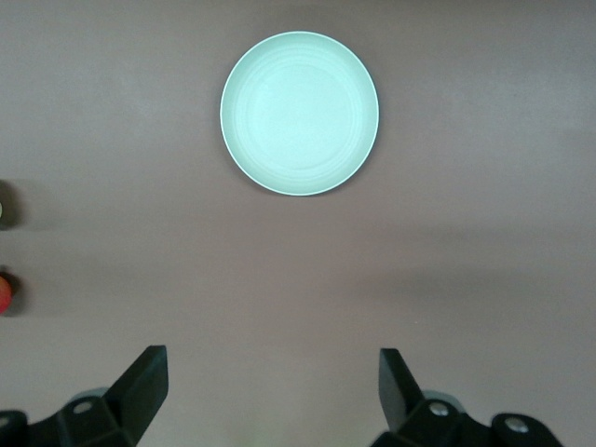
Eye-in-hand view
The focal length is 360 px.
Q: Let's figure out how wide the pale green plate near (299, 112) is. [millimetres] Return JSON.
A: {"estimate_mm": 228}
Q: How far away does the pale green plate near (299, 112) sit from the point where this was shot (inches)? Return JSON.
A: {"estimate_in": 20.9}
